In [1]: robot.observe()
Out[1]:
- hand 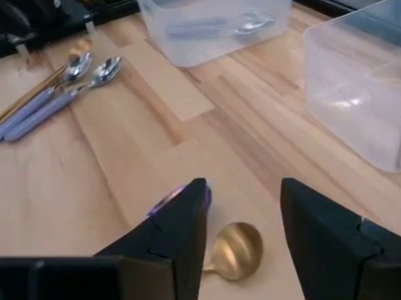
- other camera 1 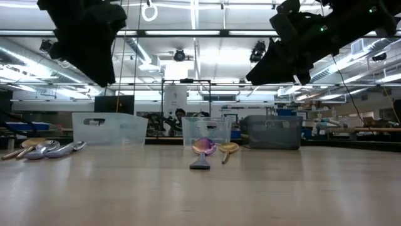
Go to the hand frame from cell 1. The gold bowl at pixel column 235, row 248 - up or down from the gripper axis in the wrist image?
down

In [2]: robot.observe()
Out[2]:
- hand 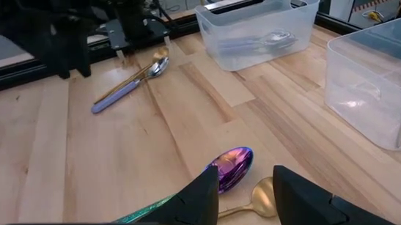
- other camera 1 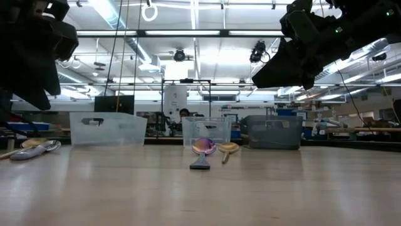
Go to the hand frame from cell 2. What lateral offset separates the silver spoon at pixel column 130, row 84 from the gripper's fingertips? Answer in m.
0.180 left

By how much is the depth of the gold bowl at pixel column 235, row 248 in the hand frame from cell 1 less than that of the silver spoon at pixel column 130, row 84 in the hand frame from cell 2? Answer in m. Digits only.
0.195

